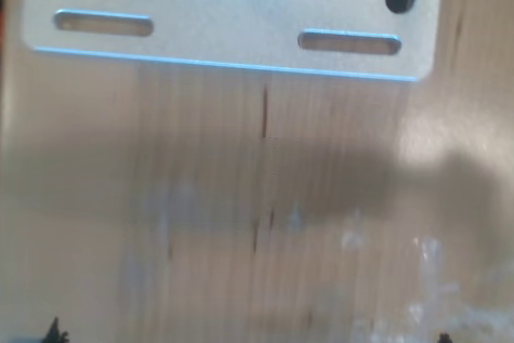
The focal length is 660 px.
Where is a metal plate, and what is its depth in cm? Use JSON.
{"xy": [234, 10], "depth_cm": 19.9}
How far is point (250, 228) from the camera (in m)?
0.21
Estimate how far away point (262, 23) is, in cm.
19.9
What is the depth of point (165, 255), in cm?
20.9
